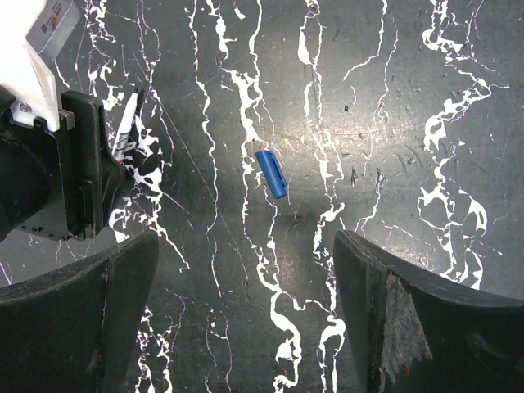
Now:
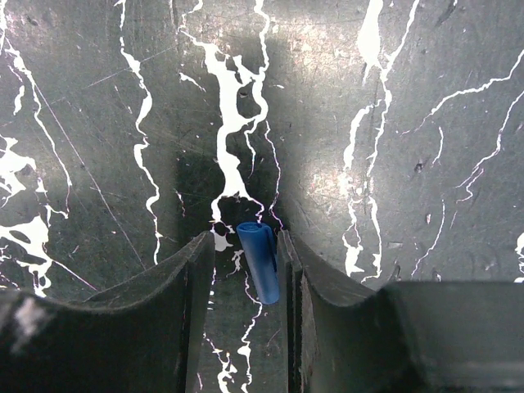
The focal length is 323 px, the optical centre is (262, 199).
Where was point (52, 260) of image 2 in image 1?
[163, 193]
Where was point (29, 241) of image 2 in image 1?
[152, 183]
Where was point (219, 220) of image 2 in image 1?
[246, 155]
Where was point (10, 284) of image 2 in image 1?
[141, 211]
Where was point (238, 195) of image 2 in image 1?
[254, 139]
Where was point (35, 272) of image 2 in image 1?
[154, 201]
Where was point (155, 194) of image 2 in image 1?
[213, 145]
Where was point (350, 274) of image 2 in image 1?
[325, 179]
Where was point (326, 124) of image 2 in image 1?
[291, 95]
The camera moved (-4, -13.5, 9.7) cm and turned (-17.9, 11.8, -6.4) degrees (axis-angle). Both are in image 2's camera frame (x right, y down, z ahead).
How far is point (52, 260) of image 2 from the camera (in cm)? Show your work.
Match in image 1: (163, 193)
Lens distortion: small
Without the rotation = (163, 193) rotated by (17.9, -11.8, 6.4) degrees = (82, 65)
Parallax in y = 65 - 260 = -195 px
Pixels from centre = 65 - 199 = -134 px
Depth = (focal length × move down - pixels from centre × move ahead) / parallax = (323 × (-13.5) - (-134) × 9.7) / (-195) = (-4360.5 - (-1299.8)) / (-195) = -3060.7 / (-195) = 15.7 cm
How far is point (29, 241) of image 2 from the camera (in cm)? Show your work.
Match in image 1: (152, 183)
Lens distortion: small
Without the rotation = (152, 183) rotated by (17.9, -11.8, 6.4) degrees = (67, 50)
Parallax in y = 50 - 241 = -191 px
Pixels from centre = 50 - 199 = -149 px
Depth = (focal length × move down - pixels from centre × move ahead) / parallax = (323 × (-13.5) - (-149) × 9.7) / (-191) = (-4360.5 - (-1445.3)) / (-191) = -2915.2 / (-191) = 15.3 cm
